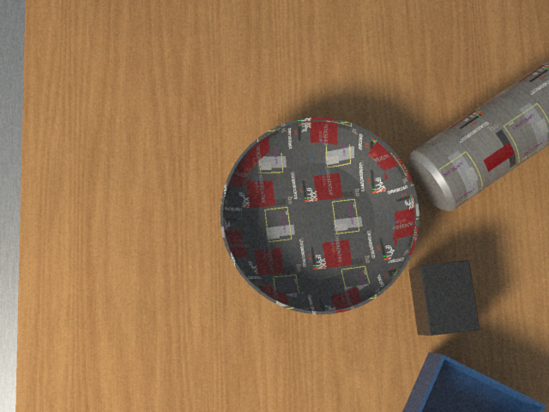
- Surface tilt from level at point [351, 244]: 0°
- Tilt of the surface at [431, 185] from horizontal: 90°
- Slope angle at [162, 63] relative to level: 0°
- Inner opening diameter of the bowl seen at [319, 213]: 13.9 centimetres
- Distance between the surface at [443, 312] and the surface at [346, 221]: 9.9 centimetres
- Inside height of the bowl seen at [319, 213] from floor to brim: 3.4 centimetres
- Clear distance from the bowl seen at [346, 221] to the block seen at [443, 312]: 0.8 centimetres
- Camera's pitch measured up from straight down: 9°
